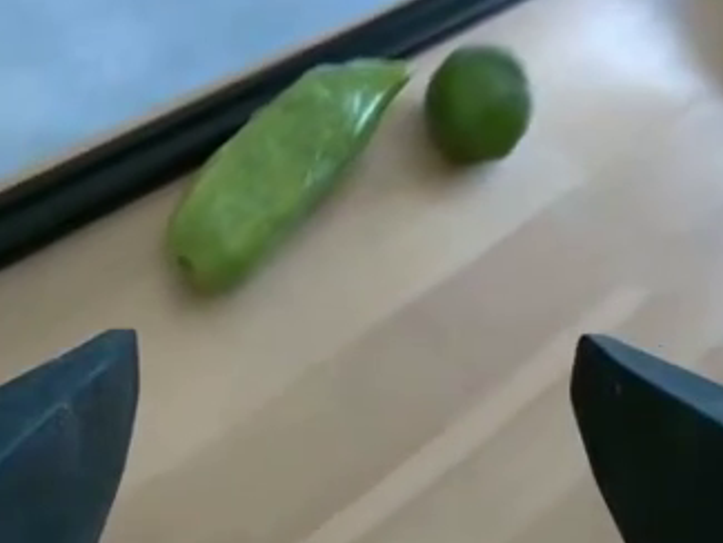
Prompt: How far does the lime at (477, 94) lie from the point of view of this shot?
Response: 31.9 centimetres

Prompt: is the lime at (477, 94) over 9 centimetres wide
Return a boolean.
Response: false

